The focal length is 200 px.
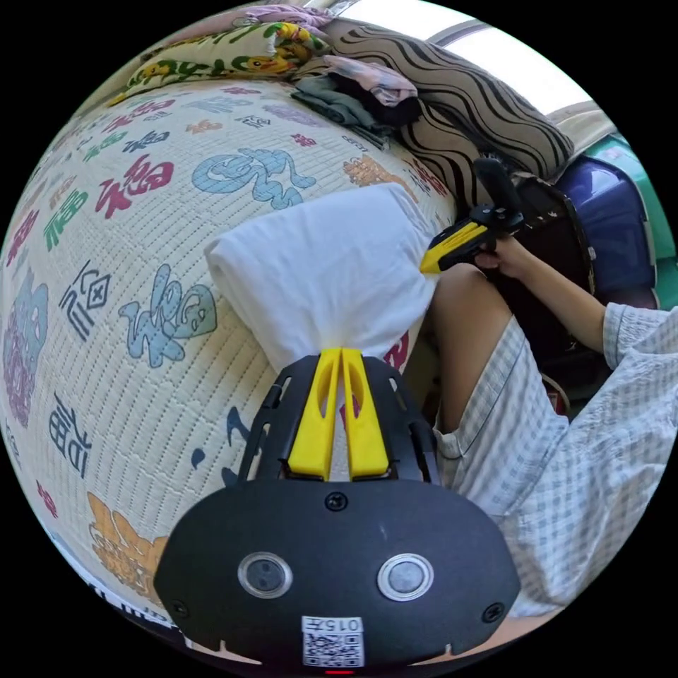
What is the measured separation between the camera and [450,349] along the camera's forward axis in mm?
315

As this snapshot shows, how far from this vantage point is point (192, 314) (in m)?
0.14

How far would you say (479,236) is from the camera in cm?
20.2

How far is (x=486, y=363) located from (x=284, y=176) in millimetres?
402

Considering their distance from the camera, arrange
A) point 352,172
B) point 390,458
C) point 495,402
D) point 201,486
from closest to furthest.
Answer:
point 390,458
point 201,486
point 495,402
point 352,172

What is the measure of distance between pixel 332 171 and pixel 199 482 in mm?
437

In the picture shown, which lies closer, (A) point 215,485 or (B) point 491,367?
(A) point 215,485

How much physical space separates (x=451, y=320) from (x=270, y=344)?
310 millimetres

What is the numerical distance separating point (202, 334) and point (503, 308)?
17.02 inches

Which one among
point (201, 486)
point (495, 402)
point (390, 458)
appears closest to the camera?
point (390, 458)

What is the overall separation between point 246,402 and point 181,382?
0.189 ft

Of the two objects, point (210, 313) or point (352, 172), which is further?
point (352, 172)

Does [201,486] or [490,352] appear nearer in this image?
[201,486]

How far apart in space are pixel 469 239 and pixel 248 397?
31.2 centimetres

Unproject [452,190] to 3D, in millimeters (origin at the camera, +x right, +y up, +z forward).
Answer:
(433, 607, 560)

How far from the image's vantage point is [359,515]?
0.04 meters

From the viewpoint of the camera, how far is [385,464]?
0.06 metres

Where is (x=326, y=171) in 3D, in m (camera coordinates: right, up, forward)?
(-0.025, 0.278, 0.245)

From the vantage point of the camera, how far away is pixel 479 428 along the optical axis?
231 mm

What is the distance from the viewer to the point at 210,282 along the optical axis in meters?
0.15

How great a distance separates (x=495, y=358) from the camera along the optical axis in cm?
25.0

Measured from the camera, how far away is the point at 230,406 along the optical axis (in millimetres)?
145

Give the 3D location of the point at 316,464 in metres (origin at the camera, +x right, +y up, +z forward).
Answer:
(-0.009, -0.041, 0.061)
